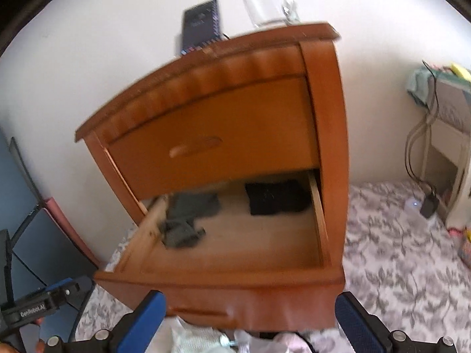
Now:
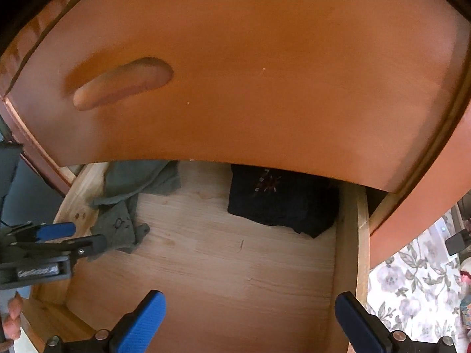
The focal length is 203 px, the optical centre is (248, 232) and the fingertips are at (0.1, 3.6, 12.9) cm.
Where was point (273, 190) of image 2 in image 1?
[272, 197]
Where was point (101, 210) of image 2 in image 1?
[167, 230]
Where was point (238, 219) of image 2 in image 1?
[257, 216]
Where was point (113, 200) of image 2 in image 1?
[179, 219]
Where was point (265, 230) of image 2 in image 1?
[274, 217]
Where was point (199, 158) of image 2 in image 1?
[234, 176]
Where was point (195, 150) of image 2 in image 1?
[232, 172]
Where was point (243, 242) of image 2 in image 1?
[262, 226]
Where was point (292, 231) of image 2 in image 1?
[288, 213]
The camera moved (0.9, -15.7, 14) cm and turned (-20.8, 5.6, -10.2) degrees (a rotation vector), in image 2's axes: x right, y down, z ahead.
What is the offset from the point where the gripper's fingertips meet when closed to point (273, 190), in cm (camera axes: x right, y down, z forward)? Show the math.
In image 1: (272, 197)
Lens distortion: small
Corrected for the turn = (272, 197) rotated by (20.8, -5.6, 10.2) degrees = (268, 117)
Parallax in y = 117 - 190 = -73 px
Pixels from centre = 117 - 232 = -115 px
Depth = (focal length * move down - pixels from centre * move ahead) / parallax = (203 * (-15.7) - (-115) * 14) / (-73) = (-3187.1 - (-1610)) / (-73) = -1577.1 / (-73) = 21.6 cm
Right of the camera = (x - centre x) * depth / focal length = (273 - 248) * 21.6 / 203 = 2.7 cm
Down from the camera = (y - centre y) * depth / focal length = (190 - 232) * 21.6 / 203 = -4.5 cm
From the fingertips = (right, down, depth) - fingertips = (2.7, -4.5, 21.6) - (0.1, 3.6, 12.9) = (2.6, -8.1, 8.7) cm
Would closing now pinch that exact spot? no
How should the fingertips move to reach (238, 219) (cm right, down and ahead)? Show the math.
In image 1: (257, 216)
Lens distortion: small
Corrected for the turn = (257, 216) rotated by (20.8, -5.6, 10.2) degrees = (247, 137)
Parallax in y = 137 - 219 = -82 px
Pixels from centre = 137 - 232 = -95 px
Depth = (focal length * move down - pixels from centre * move ahead) / parallax = (203 * (-15.7) - (-95) * 14) / (-82) = (-3187.1 - (-1330)) / (-82) = -1857.1 / (-82) = 22.6 cm
Right of the camera = (x - centre x) * depth / focal length = (238 - 248) * 22.6 / 203 = -1.1 cm
Down from the camera = (y - centre y) * depth / focal length = (219 - 232) * 22.6 / 203 = -1.4 cm
From the fingertips = (right, down, depth) - fingertips = (-1.1, -1.4, 22.6) - (0.1, 3.6, 12.9) = (-1.2, -5.0, 9.7) cm
Would closing now pinch that exact spot? no
